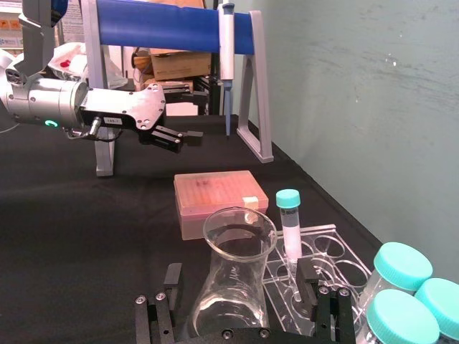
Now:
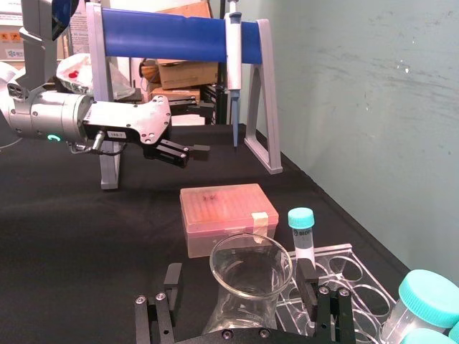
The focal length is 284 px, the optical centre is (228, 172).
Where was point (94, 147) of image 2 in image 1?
[91, 132]
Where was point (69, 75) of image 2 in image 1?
[61, 64]
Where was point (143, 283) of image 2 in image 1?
[139, 262]
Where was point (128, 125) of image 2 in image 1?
[124, 112]
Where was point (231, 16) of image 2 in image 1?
[224, 6]
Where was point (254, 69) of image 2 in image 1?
[247, 60]
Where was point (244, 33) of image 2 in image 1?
[237, 24]
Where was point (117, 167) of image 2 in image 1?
[112, 155]
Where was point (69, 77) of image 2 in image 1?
[61, 66]
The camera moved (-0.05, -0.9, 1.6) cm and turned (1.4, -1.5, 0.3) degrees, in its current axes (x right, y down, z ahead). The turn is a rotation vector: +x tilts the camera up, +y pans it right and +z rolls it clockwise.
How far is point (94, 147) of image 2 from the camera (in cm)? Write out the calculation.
Match in image 1: (91, 132)
Lens distortion: small
With the camera's turn undone = (91, 132) rotated by (-1.4, 1.5, -0.3) degrees = (100, 140)
Disparity in y = 140 - 147 = -7 px, too small to triangulate
Depth ~ 30.6 cm
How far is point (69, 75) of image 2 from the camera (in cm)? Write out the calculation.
Match in image 1: (61, 64)
Lens distortion: small
With the camera's turn undone = (61, 64) rotated by (-1.4, 1.5, -0.3) degrees = (72, 74)
Disparity in x = 72 - 69 = 3 px, too small to triangulate
Depth ~ 116.6 cm
